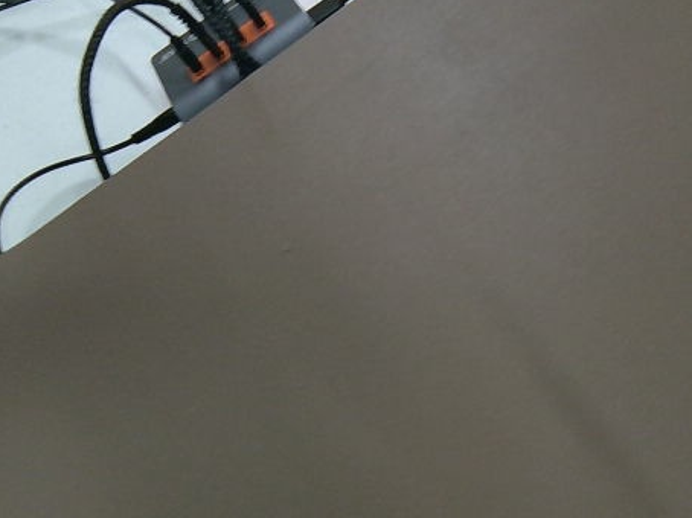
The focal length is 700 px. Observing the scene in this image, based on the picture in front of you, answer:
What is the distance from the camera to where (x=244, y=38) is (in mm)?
410

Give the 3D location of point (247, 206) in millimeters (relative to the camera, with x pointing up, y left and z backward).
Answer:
(23, 43, -310)

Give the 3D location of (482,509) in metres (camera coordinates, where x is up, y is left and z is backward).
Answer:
(-0.093, -0.050, -0.258)

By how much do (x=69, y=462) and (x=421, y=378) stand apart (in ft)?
0.499

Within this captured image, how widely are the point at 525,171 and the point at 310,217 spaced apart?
92 mm

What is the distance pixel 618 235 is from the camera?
269mm

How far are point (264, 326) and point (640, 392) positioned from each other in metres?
0.150

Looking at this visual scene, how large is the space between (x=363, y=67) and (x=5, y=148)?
11.16 inches

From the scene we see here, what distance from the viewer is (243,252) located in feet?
1.002

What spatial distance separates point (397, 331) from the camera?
28.2 cm

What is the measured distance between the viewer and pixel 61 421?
30.7 centimetres

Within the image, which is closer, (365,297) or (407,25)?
(365,297)

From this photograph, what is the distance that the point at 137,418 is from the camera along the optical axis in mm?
299

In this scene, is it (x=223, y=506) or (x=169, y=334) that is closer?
(x=223, y=506)

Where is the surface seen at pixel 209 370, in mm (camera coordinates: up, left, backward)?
(-47, 56, -297)

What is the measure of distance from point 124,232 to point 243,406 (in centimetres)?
9.6

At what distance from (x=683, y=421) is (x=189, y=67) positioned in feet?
1.032

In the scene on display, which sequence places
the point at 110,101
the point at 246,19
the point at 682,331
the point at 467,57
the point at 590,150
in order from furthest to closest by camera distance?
the point at 110,101 > the point at 246,19 > the point at 467,57 > the point at 590,150 > the point at 682,331

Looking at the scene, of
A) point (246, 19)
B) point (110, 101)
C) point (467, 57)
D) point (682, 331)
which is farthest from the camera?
point (110, 101)

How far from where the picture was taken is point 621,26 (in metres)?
0.287

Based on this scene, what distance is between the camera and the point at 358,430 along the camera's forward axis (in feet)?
0.906

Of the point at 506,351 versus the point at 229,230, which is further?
the point at 229,230

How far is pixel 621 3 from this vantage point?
0.289 metres
